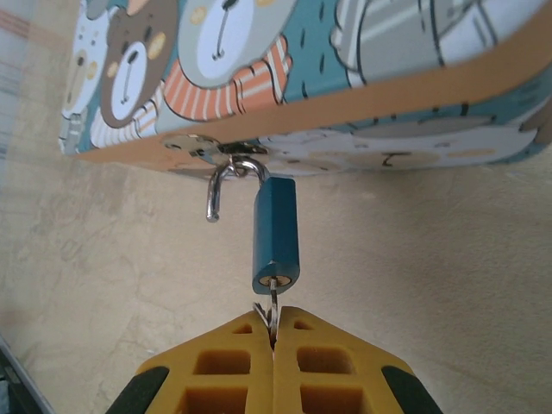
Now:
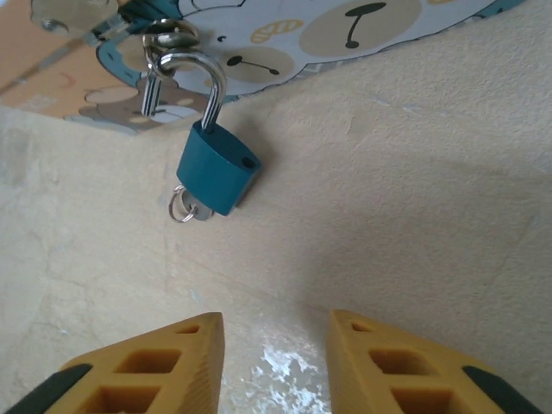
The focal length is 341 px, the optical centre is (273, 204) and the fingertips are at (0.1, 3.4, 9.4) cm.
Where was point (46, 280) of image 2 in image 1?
[135, 302]
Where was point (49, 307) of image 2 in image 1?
[137, 327]
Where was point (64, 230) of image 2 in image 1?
[156, 258]
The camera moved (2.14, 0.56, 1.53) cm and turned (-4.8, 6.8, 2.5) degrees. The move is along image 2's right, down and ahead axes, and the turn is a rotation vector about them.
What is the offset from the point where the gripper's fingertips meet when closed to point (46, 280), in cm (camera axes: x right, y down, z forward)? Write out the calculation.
Same point in image 1: (135, 302)
Lens distortion: small
With the camera's turn undone = (135, 302) rotated by (4.8, -6.8, -2.5) degrees = (93, 283)
Disparity in x = 93 − 46 = 47 px
Pixels from centre = 93 − 273 = -180 px
Depth = (focal length × move right − pixels from centre × move ahead) / disparity = (341 × 2.14 − (-180) × 1.53) / 47 = (729.74 − (-275.4)) / 47 = 1005.14 / 47 = 21.4 cm
Right of the camera ≈ -14.5 cm
Down from the camera ≈ 4.8 cm
From the fingertips = (right, down, depth) − fingertips = (-14.5, 4.8, 21.4) − (0.1, 3.4, 9.4) = (-14.6, 1.4, 12.0) cm
Between the fingers? no
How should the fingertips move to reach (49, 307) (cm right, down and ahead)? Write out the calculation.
Same point in image 1: (137, 327)
Lens distortion: small
With the camera's turn undone = (137, 327) rotated by (4.8, -6.8, -2.5) degrees = (97, 308)
Disparity in x = 97 − 49 = 48 px
Pixels from centre = 97 − 273 = -176 px
Depth = (focal length × move right − pixels from centre × move ahead) / disparity = (341 × 2.14 − (-176) × 1.53) / 48 = (729.74 − (-269.28)) / 48 = 999.02 / 48 = 20.8 cm
Right of the camera ≈ -13.9 cm
Down from the camera ≈ 6.3 cm
From the fingertips = (right, down, depth) − fingertips = (-13.9, 6.3, 20.8) − (0.1, 3.4, 9.4) = (-14.0, 2.9, 11.4) cm
Between the fingers? no
